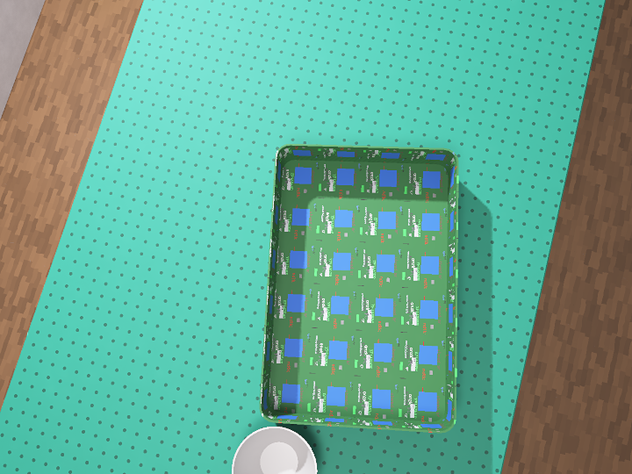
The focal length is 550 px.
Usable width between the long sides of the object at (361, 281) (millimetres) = 201
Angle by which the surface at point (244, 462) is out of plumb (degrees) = 30
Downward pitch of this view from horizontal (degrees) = 80
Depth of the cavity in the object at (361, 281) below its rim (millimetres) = 55
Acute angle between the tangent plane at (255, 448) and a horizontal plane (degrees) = 56
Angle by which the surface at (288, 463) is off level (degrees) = 0
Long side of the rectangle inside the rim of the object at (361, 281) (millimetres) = 300
